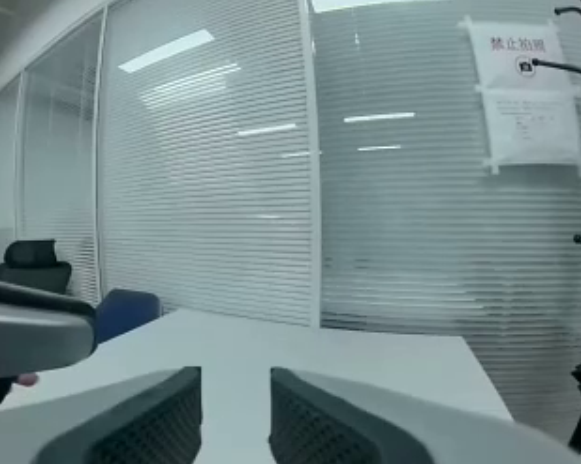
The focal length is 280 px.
Please tell me the depth of the spot at <74, 376> as seen from the camera.
Answer:
around 48.4 cm
the spot at <123, 239> vs the spot at <158, 455>, which is further away
Answer:
the spot at <123, 239>
Roughly how far is the spot at <158, 455> from the spot at <74, 376> in the actual scene?
Answer:
around 66.2 cm
